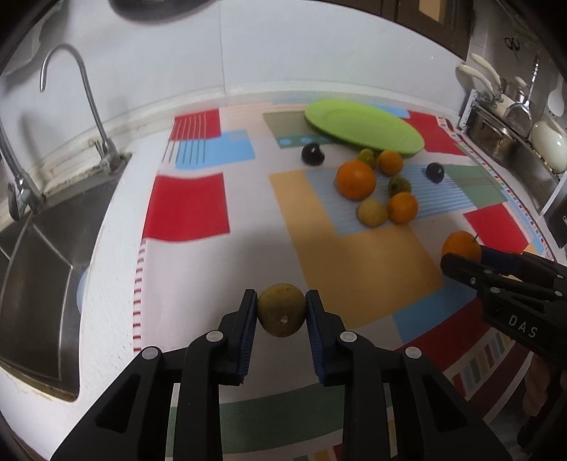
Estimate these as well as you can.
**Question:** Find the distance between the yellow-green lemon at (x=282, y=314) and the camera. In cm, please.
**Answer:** Close to 9.5 cm.

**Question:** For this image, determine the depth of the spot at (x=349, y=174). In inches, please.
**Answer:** I'd say 7.7 in.

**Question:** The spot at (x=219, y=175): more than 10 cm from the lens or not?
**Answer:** yes

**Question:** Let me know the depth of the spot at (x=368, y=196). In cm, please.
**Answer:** Somewhere near 20.5 cm.

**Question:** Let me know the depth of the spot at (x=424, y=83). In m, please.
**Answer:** Roughly 0.367 m from the viewpoint.

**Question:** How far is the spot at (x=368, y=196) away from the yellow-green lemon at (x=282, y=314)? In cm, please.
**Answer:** It's about 16.1 cm.

